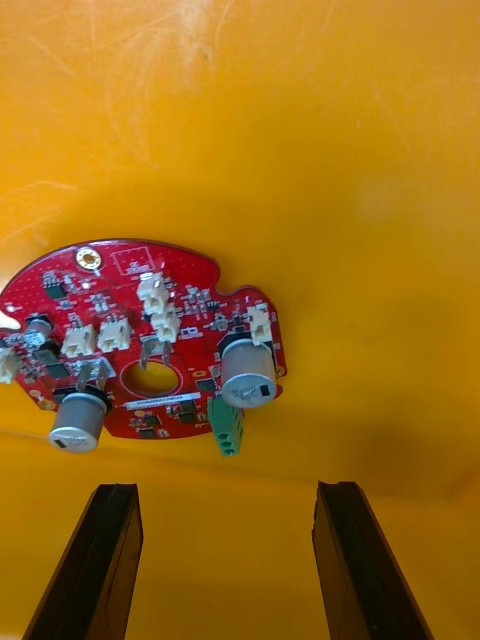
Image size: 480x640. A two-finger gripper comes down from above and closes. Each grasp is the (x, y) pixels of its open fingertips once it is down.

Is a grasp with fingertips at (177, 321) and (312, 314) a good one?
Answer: No

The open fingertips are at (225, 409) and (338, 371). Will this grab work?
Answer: No

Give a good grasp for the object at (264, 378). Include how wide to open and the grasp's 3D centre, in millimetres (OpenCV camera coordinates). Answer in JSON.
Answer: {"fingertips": [[182, 350], [308, 344]], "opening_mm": 38, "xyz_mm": [5, 11, 119]}

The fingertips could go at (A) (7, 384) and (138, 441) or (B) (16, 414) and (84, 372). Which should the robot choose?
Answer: A

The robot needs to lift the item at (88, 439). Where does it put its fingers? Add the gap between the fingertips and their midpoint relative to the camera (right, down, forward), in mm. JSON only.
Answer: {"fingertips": [[25, 398], [134, 422]], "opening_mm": 38, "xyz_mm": [-52, 36, 138]}

